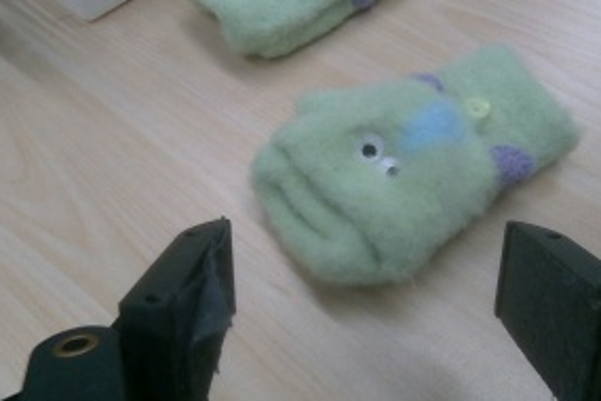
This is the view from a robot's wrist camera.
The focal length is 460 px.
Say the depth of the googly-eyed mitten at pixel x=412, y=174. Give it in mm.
About 146 millimetres.
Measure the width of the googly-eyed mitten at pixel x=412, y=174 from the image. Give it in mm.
About 64 millimetres.
